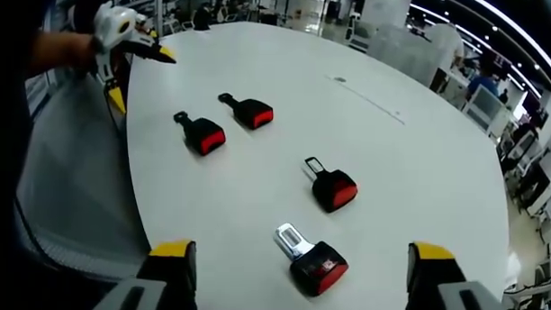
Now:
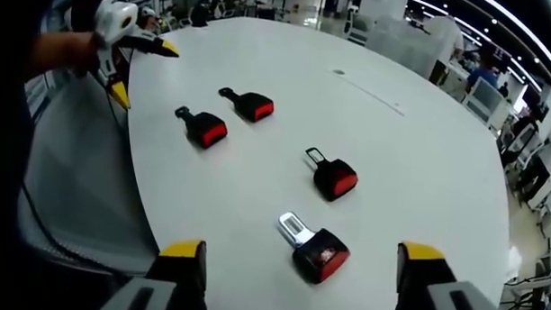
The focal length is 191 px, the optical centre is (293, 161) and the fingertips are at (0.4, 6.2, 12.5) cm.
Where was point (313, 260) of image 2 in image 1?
[310, 272]
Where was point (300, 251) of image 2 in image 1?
[297, 264]
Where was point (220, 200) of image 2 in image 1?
[216, 208]
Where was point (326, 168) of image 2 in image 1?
[325, 178]
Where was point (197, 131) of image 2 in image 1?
[195, 137]
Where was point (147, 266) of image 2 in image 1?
[138, 267]
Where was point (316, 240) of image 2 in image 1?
[314, 252]
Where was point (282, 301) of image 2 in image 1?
out of view
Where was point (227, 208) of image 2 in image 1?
[223, 216]
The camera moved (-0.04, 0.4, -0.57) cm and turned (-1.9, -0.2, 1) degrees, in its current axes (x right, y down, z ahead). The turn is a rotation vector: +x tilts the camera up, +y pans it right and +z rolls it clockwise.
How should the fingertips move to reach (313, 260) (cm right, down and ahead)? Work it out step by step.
Same point in image 1: (310, 272)
Lens distortion: too large to triangulate
Estimated depth ≈ 17.1 cm
Right of the camera ≈ 2.0 cm
Down from the camera ≈ 9.8 cm
Offset = (right, down, depth) - fingertips = (2.0, 9.8, 17.1) - (0.4, 6.2, 12.5) = (1.6, 3.6, 4.6) cm
Would the fingertips close on that exact spot? no
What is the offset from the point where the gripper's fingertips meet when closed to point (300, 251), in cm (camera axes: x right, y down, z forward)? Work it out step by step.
Same point in image 1: (297, 264)
Lens distortion: too large to triangulate
Estimated depth ≈ 17.9 cm
Right of the camera ≈ 0.7 cm
Down from the camera ≈ 9.2 cm
Offset = (right, down, depth) - fingertips = (0.7, 9.2, 17.9) - (0.4, 6.2, 12.5) = (0.3, 3.0, 5.4) cm
Would the fingertips close on that exact spot? no
